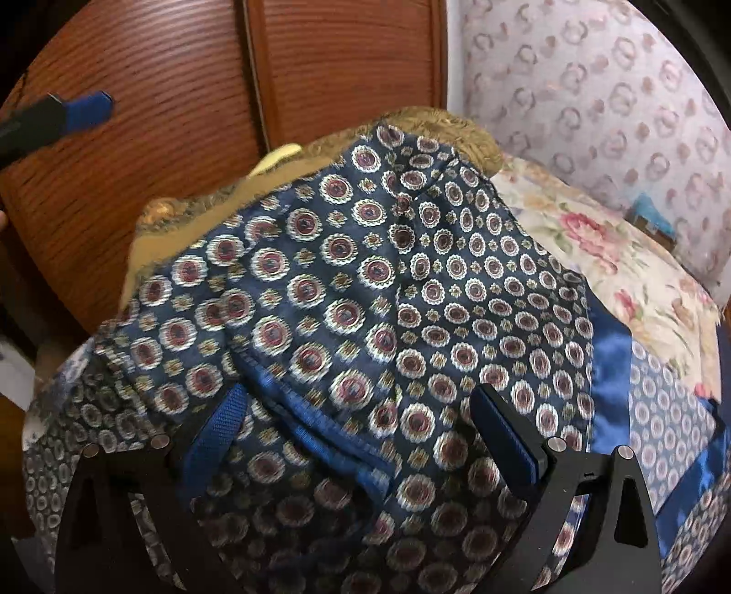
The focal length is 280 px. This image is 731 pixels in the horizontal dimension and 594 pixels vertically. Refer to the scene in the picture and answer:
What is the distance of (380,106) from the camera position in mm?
721

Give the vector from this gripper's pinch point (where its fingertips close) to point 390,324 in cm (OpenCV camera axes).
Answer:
(1.3, -2.6, 0.0)

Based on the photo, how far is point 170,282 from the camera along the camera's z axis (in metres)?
0.113

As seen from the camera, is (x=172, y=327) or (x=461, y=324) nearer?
(x=172, y=327)

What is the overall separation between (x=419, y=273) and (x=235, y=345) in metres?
0.095

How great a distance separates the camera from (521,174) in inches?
35.30

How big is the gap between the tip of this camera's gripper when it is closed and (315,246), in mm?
67

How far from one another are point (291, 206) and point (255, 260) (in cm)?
3.2

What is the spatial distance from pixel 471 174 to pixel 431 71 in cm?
99.2

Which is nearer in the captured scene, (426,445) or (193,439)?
(193,439)

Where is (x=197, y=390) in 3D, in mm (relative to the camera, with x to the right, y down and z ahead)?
(-71, 39, 105)

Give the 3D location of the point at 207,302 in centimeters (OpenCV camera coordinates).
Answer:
(-7.0, 0.0, 11.6)

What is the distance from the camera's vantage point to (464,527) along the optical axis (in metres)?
0.079

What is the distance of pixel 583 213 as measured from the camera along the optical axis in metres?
0.745

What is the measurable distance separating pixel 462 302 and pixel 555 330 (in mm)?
61

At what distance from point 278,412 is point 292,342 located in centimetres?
3.1

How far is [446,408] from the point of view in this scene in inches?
4.38

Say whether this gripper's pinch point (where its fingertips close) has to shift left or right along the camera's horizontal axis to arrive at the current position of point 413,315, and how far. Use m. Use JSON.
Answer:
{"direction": "right", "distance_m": 0.026}

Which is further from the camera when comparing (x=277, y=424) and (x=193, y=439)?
(x=277, y=424)

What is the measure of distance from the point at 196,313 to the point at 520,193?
1.024 meters

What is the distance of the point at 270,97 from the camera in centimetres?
50.1

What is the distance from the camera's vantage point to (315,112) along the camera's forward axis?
1.991 feet

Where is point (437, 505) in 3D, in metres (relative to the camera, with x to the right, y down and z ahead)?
(0.031, 0.080, 0.087)

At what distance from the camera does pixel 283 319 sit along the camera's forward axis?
0.120m

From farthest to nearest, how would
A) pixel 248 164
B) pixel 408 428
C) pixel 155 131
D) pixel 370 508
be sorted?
pixel 248 164
pixel 155 131
pixel 408 428
pixel 370 508

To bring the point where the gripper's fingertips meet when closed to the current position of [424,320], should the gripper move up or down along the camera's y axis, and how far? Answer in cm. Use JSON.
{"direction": "up", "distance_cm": 2.8}

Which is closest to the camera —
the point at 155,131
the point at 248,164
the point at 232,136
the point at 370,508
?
the point at 370,508
